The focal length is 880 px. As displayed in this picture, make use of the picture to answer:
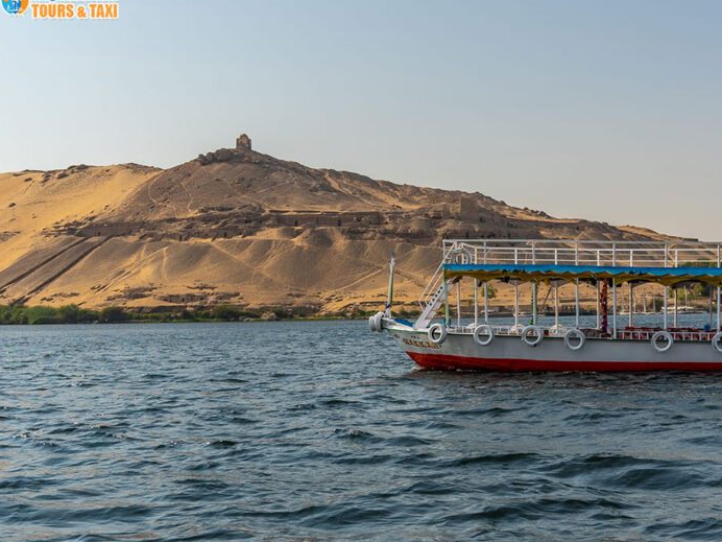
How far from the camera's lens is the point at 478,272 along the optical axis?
3087cm

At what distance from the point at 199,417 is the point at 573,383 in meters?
11.3

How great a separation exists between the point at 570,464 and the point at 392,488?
11.1ft

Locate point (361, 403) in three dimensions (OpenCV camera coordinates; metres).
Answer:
(0.03, 3.82, 25.57)

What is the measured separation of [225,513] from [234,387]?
18.7 metres

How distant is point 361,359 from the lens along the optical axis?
4467cm

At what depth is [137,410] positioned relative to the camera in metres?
25.7

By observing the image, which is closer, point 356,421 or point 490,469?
point 490,469

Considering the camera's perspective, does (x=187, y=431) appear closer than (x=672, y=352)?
Yes

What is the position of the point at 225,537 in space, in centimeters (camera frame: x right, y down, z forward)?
(-177, 352, 1191)

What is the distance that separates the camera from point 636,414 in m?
21.0

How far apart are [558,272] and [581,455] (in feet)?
47.7

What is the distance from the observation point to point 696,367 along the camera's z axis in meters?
29.0

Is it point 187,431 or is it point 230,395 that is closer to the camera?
point 187,431

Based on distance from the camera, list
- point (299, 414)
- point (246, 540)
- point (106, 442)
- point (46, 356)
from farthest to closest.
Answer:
1. point (46, 356)
2. point (299, 414)
3. point (106, 442)
4. point (246, 540)

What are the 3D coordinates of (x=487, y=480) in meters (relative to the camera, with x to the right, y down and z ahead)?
(2.10, 3.48, 14.55)

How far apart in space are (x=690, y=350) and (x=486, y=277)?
7324mm

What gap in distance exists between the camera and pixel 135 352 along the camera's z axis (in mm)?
59615

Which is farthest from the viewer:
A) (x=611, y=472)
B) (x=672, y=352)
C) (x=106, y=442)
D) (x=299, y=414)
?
(x=672, y=352)

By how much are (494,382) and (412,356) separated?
567cm

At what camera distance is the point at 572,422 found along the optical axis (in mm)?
20136

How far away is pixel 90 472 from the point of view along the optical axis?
656 inches

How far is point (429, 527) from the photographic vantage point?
1187cm
